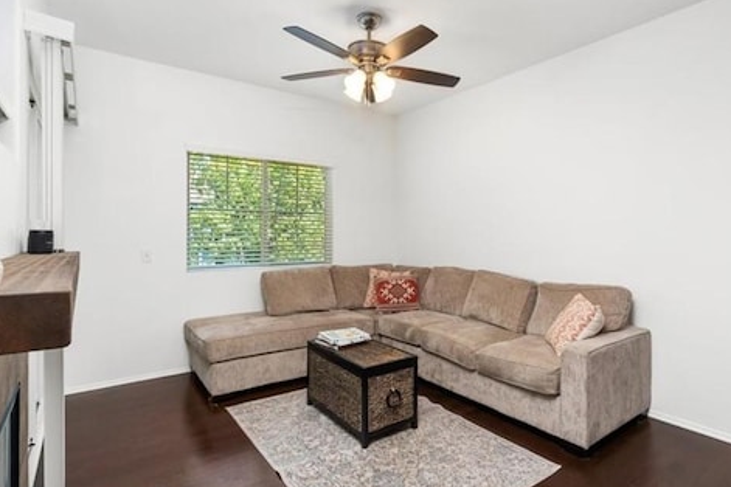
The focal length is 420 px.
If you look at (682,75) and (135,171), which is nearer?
(682,75)

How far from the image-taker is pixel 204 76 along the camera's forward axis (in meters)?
4.10

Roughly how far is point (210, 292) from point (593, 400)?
3.36m

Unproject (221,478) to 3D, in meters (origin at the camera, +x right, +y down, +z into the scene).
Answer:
(-0.75, 1.24, 2.33)

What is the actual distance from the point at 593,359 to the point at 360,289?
2.68m

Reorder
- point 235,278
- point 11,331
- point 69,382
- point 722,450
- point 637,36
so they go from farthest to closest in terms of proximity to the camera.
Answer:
point 235,278 → point 69,382 → point 637,36 → point 722,450 → point 11,331

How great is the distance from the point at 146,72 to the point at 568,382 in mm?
4132

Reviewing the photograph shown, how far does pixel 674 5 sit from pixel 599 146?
3.31 ft

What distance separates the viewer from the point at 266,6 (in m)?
2.86

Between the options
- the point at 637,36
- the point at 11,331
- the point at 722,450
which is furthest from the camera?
the point at 637,36

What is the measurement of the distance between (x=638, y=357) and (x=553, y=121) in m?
2.00

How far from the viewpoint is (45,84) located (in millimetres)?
2110

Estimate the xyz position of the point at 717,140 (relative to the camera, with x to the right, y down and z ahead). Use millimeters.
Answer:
(2270, -664, 2490)

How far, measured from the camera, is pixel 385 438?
264 cm

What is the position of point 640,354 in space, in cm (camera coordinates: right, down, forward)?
(188, 76, 272)

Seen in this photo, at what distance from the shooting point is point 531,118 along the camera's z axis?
12.1ft

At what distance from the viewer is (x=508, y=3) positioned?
105 inches

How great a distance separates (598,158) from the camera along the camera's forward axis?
3156 mm

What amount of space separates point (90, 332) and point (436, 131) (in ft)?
12.5

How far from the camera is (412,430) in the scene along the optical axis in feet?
8.98

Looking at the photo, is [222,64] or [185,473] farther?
[222,64]

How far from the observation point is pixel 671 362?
8.93 ft

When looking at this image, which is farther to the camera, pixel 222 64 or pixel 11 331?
pixel 222 64
